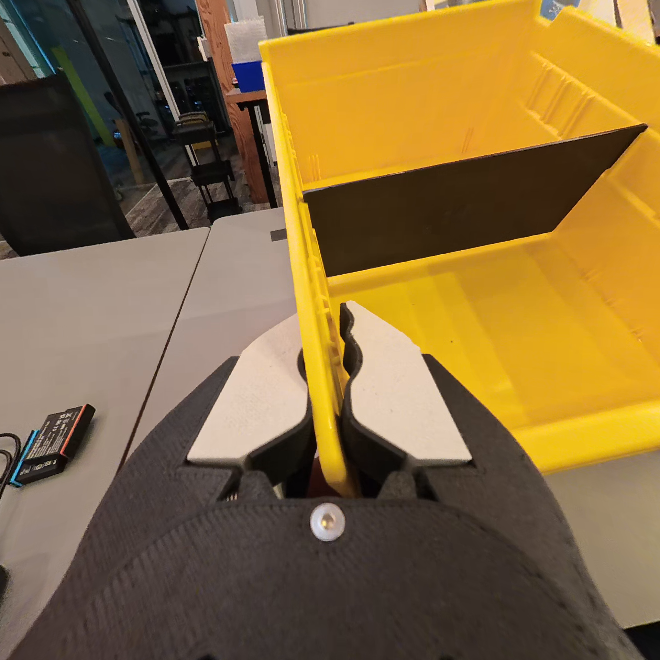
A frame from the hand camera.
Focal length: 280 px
[request] Find the depth of the point at <163, 131>. Give it in m. Round it.
[reply] 4.59
[request] Distance of the point at <271, 221> from the lens (m)? Round it.
[reply] 0.64
[request] How distant is the point at <642, 455> from the point at <380, 395> (m)? Round it.
[reply] 0.28
[request] Between the point at <7, 651> and the point at <380, 395>, which is at greater depth?
[reply] point at <7, 651>
[request] please estimate depth for the point at <642, 455>
Give it in m. Round it.
[reply] 0.22
[request] How far off is the point at <478, 433> from whoever took this picture (m)? Round it.
[reply] 0.07
